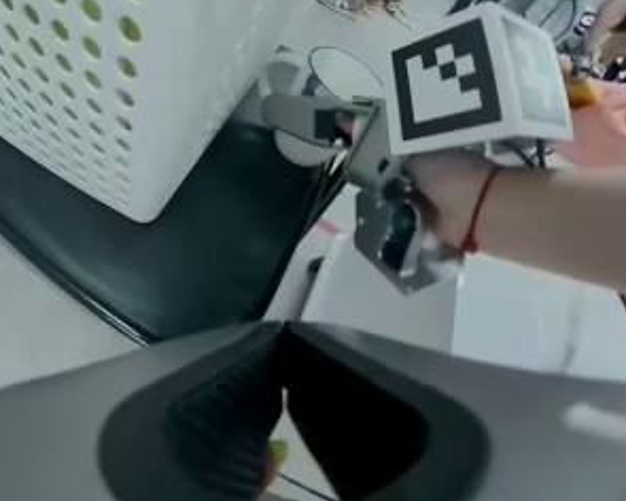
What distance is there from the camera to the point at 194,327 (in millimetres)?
202

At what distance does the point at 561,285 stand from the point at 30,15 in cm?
61.1

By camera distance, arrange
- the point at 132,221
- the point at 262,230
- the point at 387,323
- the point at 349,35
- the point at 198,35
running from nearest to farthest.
the point at 198,35, the point at 132,221, the point at 262,230, the point at 387,323, the point at 349,35

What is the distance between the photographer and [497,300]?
0.333 metres

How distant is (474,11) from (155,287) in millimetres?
235

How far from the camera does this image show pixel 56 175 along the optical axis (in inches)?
6.63

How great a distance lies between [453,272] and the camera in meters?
0.227

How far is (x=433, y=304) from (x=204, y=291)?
0.735 ft

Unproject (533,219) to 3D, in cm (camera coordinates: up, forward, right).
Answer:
(1.1, 15.7, 11.7)

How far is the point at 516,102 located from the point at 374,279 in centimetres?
37.2

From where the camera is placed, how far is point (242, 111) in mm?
277

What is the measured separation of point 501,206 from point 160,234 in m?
0.210

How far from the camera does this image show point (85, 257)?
173mm

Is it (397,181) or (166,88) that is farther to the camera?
(397,181)

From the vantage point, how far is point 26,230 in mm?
155

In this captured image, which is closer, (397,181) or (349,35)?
(397,181)

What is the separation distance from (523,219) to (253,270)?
0.176 meters

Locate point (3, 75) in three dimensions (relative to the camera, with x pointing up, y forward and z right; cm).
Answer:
(7.3, 9.4, -14.6)

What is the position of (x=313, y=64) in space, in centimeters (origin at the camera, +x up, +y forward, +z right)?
(14.5, 22.4, 0.3)

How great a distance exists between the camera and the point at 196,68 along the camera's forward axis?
0.081m

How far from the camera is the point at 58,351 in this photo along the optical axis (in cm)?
44.2

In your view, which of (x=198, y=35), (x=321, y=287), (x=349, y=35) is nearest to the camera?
(x=198, y=35)

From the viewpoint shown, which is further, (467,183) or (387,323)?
(387,323)
